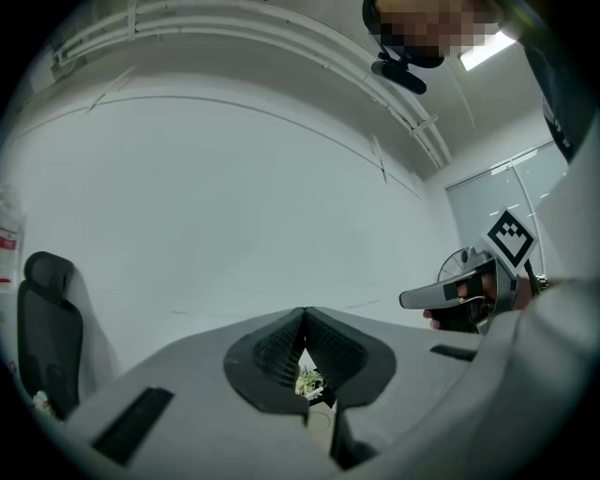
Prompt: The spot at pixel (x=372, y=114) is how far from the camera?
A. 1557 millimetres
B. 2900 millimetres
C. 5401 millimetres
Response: A.

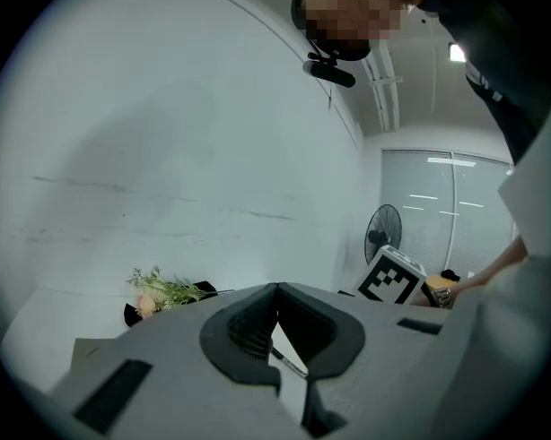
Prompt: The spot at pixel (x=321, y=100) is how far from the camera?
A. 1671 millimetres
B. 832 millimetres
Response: B.

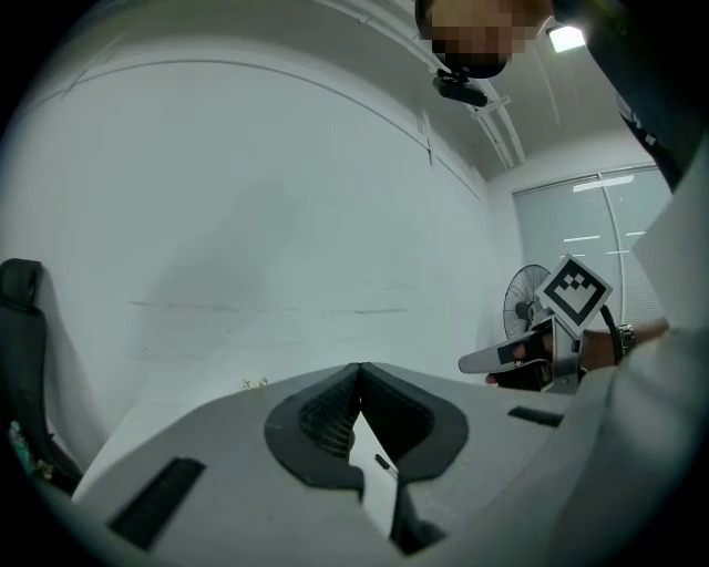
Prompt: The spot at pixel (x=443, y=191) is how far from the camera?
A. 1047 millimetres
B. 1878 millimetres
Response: A.

